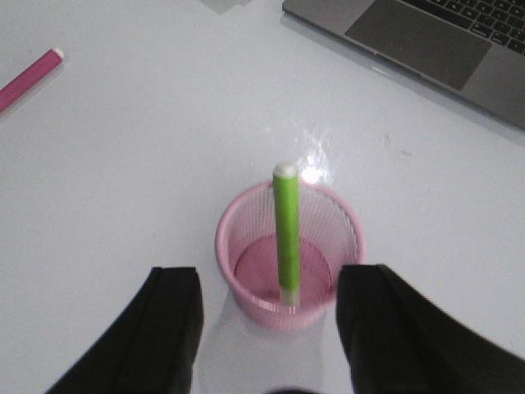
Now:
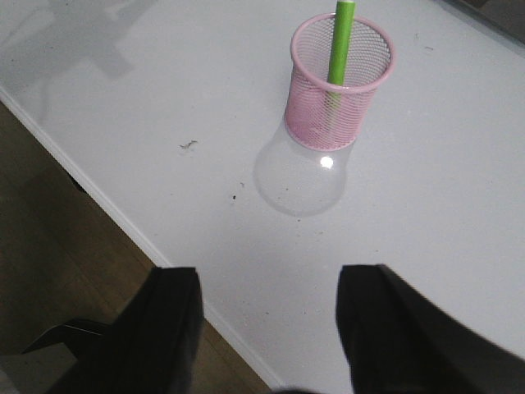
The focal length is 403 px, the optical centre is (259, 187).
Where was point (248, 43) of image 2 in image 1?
[179, 178]
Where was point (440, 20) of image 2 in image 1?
[414, 110]
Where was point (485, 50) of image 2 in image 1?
[474, 144]
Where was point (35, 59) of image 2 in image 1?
out of view
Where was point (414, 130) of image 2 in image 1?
hidden
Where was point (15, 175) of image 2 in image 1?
out of view
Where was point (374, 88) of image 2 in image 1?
hidden
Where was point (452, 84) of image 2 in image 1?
[440, 202]
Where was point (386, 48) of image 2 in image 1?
[350, 225]
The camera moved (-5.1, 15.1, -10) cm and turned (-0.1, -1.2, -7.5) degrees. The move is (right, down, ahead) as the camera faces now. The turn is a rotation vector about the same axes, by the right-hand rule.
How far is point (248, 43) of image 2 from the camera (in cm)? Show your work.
In image 1: (179, 178)
Lens distortion: small
With the camera's turn undone = (179, 178) rotated by (0.1, 1.2, 7.5) degrees = (190, 168)
Disparity in y = 168 - 43 = 125 px
Pixels from centre = 168 - 187 = -19 px
Depth = (focal length * move down - pixels from centre * move ahead) / disparity = (403 * 15.1 - (-19) * (-10)) / 125 = (6085.3 - 190) / 125 = 5895.3 / 125 = 47.2 cm
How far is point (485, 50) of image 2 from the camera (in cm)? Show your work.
In image 1: (474, 144)
Lens distortion: small
With the camera's turn undone = (474, 144) rotated by (0.1, 1.2, 7.5) degrees = (489, 172)
Disparity in y = 172 - 50 = 122 px
Pixels from centre = 172 - 187 = -15 px
Depth = (focal length * move down - pixels from centre * move ahead) / disparity = (403 * 15.1 - (-15) * (-10)) / 122 = (6085.3 - 150) / 122 = 5935.3 / 122 = 48.6 cm
